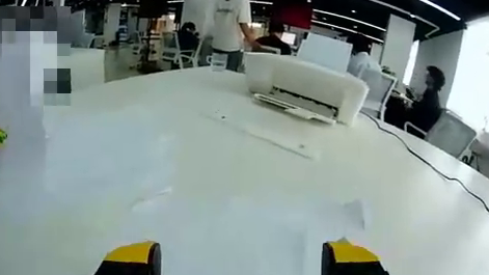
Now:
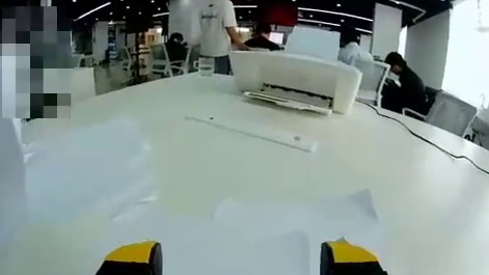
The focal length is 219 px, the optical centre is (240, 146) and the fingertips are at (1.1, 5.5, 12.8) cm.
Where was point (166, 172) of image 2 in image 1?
[182, 167]
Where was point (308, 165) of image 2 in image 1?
[311, 172]
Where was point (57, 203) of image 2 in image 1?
[77, 188]
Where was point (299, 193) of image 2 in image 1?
[302, 198]
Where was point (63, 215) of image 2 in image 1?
[83, 200]
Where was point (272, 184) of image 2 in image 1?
[278, 187]
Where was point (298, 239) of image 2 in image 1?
[297, 242]
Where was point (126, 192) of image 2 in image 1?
[141, 182]
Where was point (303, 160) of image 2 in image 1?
[306, 167]
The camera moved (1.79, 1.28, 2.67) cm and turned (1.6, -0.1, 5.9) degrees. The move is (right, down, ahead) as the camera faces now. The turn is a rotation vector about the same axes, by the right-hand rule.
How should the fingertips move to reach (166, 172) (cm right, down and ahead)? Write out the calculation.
In image 1: (182, 167)
Lens distortion: too large to triangulate
Estimated depth: about 28.9 cm
Right of the camera: about -10.2 cm
Down from the camera: about 3.6 cm
Offset = (right, down, depth) - fingertips = (-10.2, 3.6, 28.9) - (1.1, 5.5, 12.8) = (-11.3, -1.9, 16.1) cm
Is that point where the fingertips would close? no
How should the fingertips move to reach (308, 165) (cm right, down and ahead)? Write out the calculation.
In image 1: (311, 172)
Lens distortion: small
Without the rotation = (311, 172) rotated by (-1.6, 0.1, -5.9) degrees = (314, 171)
Shift in x = 314 - 308 = 6 px, too small to triangulate
Estimated depth: about 32.9 cm
Right of the camera: about 10.7 cm
Down from the camera: about 3.0 cm
Offset = (right, down, depth) - fingertips = (10.7, 3.0, 32.9) - (1.1, 5.5, 12.8) = (9.6, -2.5, 20.1) cm
Is that point where the fingertips would close? no
